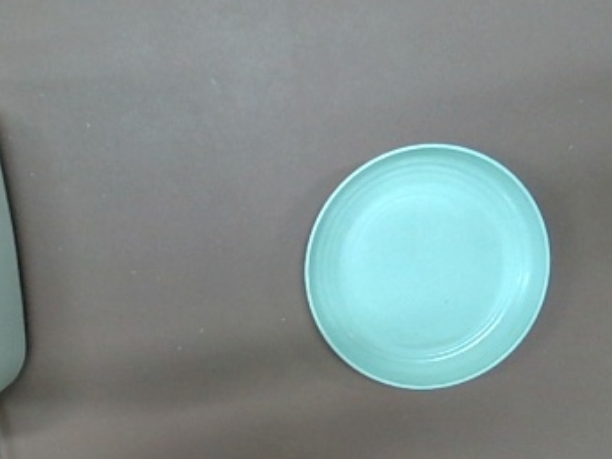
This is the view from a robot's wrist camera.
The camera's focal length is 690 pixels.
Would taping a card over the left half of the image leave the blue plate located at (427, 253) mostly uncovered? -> Yes.
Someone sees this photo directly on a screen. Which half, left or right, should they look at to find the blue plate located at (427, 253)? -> Right.
